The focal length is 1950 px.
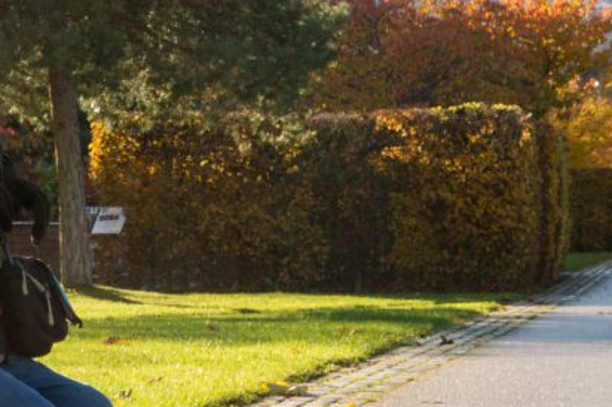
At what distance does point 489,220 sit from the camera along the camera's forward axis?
26524 millimetres

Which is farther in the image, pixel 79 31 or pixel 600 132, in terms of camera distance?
pixel 600 132

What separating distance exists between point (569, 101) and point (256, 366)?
46899mm

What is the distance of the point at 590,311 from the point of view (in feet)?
74.2

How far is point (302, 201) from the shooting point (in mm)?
28026

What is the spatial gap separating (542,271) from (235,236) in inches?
176

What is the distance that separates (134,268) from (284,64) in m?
4.97

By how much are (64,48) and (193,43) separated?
2108 millimetres

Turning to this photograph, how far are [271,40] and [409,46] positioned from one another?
929 inches

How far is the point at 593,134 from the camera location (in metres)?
69.9

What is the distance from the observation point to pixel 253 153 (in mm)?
28278

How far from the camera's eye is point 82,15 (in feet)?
83.5

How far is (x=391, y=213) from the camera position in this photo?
2741 cm

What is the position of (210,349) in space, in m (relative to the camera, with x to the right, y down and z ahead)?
(-0.77, 1.18, 15.64)

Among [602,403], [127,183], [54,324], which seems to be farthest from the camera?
[127,183]

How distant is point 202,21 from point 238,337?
9766 millimetres

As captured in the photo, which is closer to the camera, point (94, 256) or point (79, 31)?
point (79, 31)

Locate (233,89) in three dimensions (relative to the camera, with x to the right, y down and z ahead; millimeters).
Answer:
(-963, -1517, 26119)

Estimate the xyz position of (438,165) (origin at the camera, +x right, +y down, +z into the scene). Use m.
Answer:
(1.80, -0.51, 26.72)

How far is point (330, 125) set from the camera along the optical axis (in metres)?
28.0

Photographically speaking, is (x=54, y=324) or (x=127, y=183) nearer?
(x=54, y=324)

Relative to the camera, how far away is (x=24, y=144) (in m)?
41.4

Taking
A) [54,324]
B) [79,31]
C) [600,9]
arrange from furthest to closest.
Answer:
[600,9]
[79,31]
[54,324]
